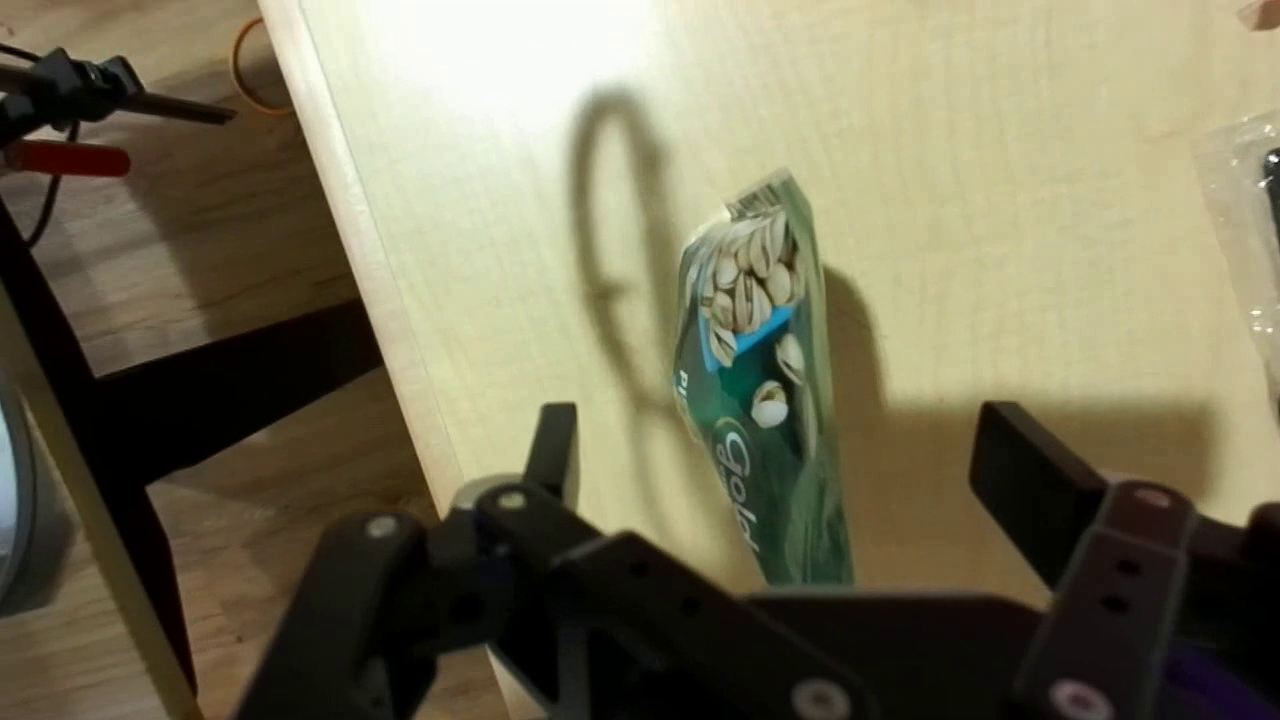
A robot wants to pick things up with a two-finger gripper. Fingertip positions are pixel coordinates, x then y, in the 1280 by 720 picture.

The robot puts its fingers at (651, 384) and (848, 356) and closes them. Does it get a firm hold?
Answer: Yes

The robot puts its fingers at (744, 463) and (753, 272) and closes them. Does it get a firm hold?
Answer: No

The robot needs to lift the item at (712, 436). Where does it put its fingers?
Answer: [[642, 380], [858, 355]]

